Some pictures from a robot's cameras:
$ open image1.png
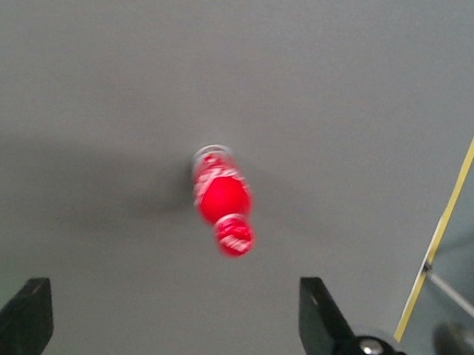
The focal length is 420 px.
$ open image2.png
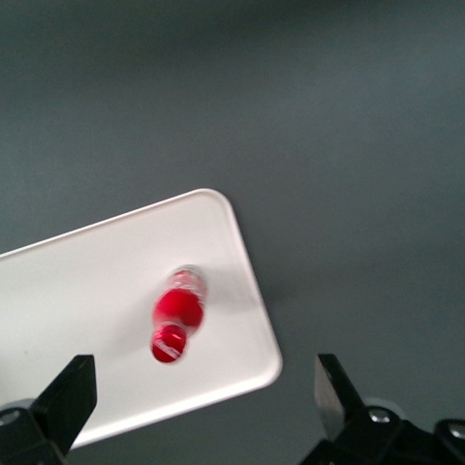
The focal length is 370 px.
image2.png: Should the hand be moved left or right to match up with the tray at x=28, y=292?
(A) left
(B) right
A

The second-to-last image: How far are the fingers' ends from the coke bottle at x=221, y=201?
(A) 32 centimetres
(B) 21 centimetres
B

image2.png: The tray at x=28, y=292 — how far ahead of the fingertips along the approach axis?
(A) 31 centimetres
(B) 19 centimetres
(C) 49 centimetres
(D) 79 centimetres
A

